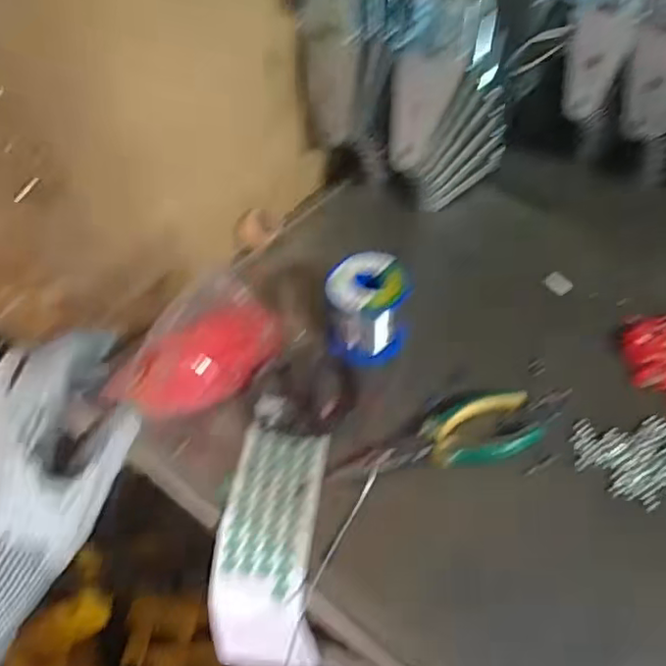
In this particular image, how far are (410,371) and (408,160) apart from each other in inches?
8.30

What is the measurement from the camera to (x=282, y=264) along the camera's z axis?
1.915ft

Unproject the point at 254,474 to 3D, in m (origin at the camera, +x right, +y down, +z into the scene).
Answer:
(-0.059, 0.106, 0.448)

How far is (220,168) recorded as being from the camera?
54.2cm

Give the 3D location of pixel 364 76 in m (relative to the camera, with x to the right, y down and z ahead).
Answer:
(0.028, -0.224, 0.548)

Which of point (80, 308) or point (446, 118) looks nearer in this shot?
point (80, 308)

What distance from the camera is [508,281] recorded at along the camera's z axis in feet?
1.809

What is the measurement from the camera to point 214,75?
51.0cm

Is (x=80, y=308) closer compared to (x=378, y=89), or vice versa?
(x=80, y=308)

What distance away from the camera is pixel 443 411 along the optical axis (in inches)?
18.34

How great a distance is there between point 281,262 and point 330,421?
0.609ft

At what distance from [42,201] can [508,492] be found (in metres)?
0.419

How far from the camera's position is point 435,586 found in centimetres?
49.7

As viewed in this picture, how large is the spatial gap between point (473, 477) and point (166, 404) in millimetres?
264

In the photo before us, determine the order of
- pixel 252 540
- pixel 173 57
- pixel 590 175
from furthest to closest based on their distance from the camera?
pixel 590 175 → pixel 173 57 → pixel 252 540

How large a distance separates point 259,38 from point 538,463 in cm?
41.2

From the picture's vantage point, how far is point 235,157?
55.0 cm

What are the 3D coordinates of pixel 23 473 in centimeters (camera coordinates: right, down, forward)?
(-13.7, 6.2, 26.8)

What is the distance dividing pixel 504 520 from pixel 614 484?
10.0 centimetres

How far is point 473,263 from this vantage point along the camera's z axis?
561 millimetres

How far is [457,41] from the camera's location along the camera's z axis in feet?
1.674

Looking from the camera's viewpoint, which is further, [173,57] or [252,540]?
[173,57]

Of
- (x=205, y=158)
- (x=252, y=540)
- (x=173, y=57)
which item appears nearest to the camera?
(x=252, y=540)
